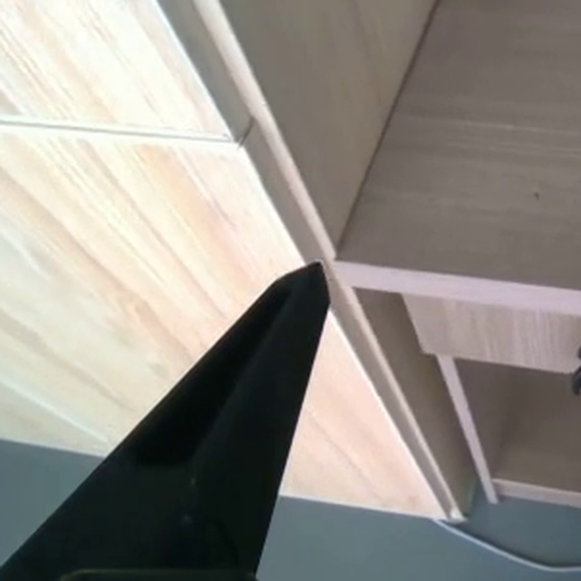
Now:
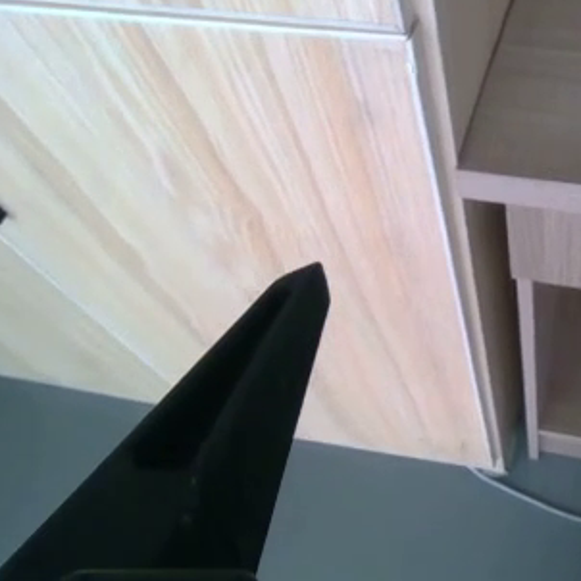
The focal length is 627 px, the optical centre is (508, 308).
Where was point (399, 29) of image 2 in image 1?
[228, 137]
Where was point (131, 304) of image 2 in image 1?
[45, 376]
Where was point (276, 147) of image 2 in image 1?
[139, 242]
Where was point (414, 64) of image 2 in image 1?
[254, 169]
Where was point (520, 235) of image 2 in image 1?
[423, 319]
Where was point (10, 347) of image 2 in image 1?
out of view
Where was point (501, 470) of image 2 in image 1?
[459, 518]
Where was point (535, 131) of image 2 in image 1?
[423, 214]
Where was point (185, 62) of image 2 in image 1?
[21, 165]
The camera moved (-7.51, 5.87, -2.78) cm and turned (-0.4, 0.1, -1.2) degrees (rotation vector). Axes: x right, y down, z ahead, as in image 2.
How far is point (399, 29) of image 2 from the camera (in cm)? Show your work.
In image 1: (228, 137)
Lens distortion: small
With the camera's turn undone = (228, 137) rotated by (0.4, -0.1, 1.2) degrees = (230, 126)
Disparity in x = 230 - 399 = -169 px
Pixels from centre = 230 - 508 = -278 px
Depth = (focal length * move right - pixels from centre * move ahead) / disparity = (627 * (-7.51) - (-278) * (-2.78)) / (-169) = (-4708.77 - 772.84) / (-169) = -5481.61 / (-169) = 32.4 cm
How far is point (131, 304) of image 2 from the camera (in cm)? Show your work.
In image 1: (45, 376)
Lens distortion: too large to triangulate
Estimated depth ~ 65.7 cm
